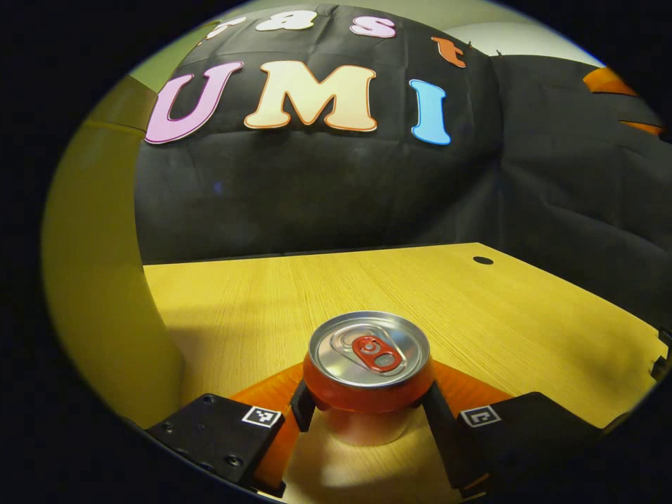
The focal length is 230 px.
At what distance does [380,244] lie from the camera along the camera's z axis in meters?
0.64

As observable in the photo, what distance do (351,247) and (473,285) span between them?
356mm

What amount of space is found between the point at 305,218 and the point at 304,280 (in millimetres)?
244

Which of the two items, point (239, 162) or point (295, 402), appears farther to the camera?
point (239, 162)

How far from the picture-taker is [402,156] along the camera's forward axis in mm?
541

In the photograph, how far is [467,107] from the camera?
0.51 metres

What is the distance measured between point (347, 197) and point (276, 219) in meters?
0.19

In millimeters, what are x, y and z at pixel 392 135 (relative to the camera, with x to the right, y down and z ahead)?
(140, -364, 514)

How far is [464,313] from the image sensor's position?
0.26 m

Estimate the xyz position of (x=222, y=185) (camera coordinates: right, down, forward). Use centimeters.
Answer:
(-28.3, -18.1, 46.8)

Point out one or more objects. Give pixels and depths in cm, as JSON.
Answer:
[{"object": "bare wooden desktop", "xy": [469, 308], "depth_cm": 26.8}]

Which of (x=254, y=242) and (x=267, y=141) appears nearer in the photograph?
(x=267, y=141)

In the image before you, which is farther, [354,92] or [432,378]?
[354,92]

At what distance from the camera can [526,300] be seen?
10.41 inches

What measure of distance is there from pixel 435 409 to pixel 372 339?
0.172 feet

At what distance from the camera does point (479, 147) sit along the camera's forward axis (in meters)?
0.57

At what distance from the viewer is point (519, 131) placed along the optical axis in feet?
1.67

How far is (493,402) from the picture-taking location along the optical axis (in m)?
0.06
